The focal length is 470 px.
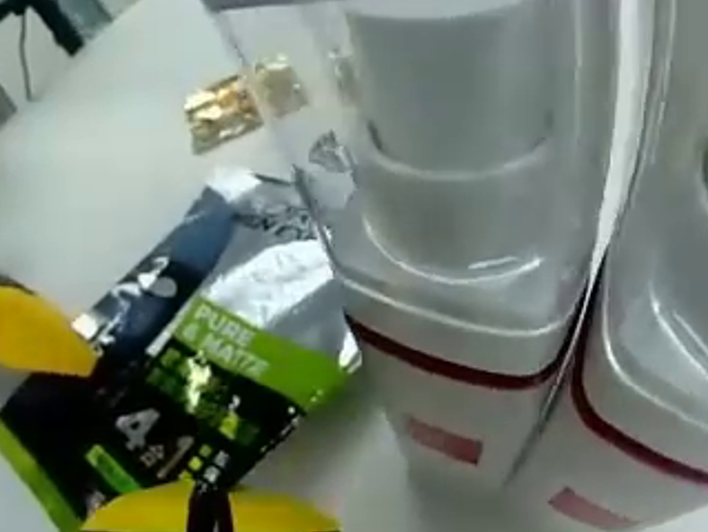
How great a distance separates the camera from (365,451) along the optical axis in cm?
12.7

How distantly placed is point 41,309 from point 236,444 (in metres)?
0.09

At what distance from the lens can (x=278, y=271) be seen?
16.5 centimetres

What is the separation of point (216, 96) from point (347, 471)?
0.759 feet

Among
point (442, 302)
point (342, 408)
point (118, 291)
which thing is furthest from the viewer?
point (118, 291)

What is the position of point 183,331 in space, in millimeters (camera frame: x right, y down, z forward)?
(-59, 23, 156)

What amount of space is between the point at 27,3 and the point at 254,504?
0.70m

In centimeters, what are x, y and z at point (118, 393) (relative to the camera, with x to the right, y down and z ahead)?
(-7.9, 4.4, 14.2)

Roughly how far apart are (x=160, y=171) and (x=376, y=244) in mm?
222

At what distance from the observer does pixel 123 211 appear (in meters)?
0.23

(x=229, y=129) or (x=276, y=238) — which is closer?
(x=276, y=238)

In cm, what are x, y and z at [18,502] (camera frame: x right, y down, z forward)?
(-12.4, 9.5, 13.3)

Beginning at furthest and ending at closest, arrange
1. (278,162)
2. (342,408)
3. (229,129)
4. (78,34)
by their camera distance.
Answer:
1. (78,34)
2. (229,129)
3. (278,162)
4. (342,408)

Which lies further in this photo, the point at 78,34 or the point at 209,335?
the point at 78,34

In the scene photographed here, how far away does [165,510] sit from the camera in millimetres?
83

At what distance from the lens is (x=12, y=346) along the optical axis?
0.13 meters

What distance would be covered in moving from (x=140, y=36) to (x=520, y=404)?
19.40 inches

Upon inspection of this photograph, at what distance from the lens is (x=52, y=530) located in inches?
4.88

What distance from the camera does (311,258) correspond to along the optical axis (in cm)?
16.6

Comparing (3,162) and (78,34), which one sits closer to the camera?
(3,162)

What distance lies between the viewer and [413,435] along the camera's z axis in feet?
0.26

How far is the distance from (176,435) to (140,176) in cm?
16.4

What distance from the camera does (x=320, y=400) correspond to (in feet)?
0.44
